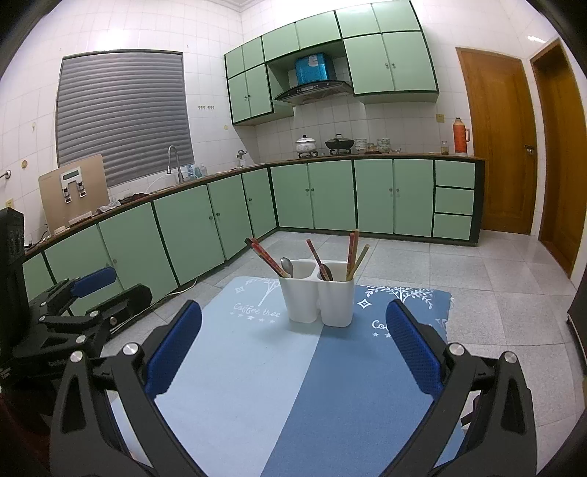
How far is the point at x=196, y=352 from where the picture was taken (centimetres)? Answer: The camera is 40.9 cm from the point at x=196, y=352.
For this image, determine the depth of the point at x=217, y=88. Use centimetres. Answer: 217.5 cm, roughly.
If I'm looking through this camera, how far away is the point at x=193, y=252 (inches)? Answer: The depth is 64.9 in.
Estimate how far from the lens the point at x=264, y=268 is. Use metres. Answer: Maybe 1.837 m.
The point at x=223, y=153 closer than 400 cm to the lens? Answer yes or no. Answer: yes
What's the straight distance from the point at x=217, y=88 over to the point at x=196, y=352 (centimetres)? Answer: I get 284.3 cm.
